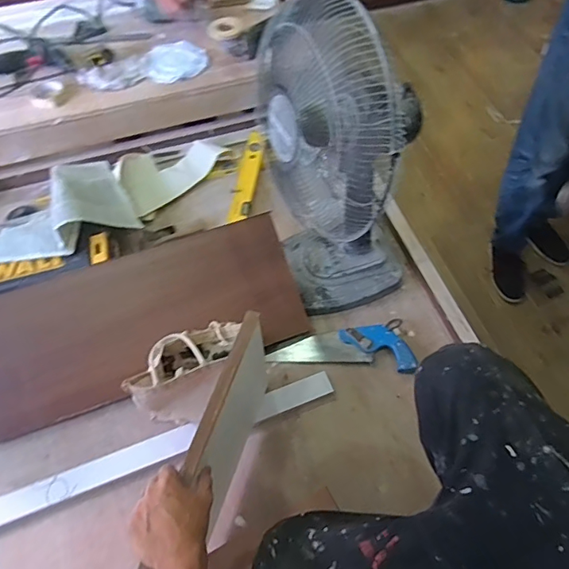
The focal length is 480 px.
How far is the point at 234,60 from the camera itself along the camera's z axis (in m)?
1.382

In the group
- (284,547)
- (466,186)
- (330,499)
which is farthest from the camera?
(466,186)

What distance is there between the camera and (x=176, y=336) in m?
0.955

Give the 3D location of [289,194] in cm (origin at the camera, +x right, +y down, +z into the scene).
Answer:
(1.2, -16.8, 90.7)

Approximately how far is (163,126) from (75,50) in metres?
0.298

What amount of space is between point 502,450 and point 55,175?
125.5cm

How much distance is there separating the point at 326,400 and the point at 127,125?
3.436ft

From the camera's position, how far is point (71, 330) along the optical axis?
3.550 feet

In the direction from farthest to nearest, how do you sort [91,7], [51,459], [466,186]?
[466,186], [91,7], [51,459]

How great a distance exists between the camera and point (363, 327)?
42.99 inches

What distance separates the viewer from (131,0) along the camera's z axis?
5.184 feet

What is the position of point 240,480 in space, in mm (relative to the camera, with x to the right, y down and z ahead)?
(-85, 389, 951)

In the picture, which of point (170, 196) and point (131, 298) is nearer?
point (131, 298)

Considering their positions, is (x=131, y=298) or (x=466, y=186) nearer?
(x=131, y=298)

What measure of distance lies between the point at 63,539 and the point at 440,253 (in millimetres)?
1316

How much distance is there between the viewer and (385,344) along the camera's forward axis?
3.450 feet

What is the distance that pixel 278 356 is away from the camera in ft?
3.636

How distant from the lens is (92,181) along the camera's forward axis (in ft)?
4.385

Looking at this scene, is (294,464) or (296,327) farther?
(296,327)

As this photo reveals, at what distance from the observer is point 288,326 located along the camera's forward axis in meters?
1.090

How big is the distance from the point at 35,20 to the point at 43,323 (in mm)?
985

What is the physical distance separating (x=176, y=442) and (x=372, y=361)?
0.438 meters

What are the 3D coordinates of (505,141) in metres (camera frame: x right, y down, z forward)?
(0.944, -0.614, 1.975)
